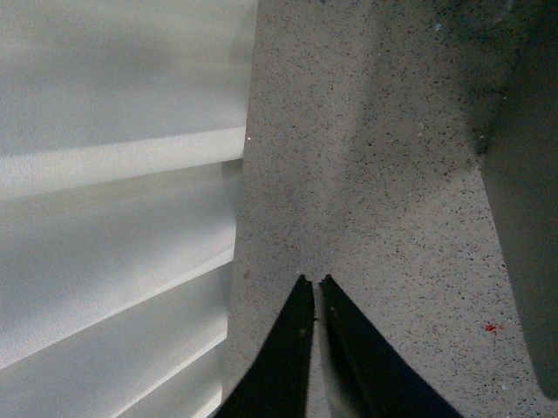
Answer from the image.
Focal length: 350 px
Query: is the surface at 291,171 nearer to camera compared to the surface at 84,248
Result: No.
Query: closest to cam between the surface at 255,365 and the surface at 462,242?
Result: The surface at 255,365.
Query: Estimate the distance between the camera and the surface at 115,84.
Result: 0.272 metres.
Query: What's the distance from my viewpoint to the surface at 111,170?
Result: 0.284 metres.
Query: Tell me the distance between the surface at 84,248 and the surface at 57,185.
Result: 0.068 metres.
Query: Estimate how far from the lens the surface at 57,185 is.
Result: 0.255 metres.
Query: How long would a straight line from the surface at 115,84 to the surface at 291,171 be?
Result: 0.174 metres.
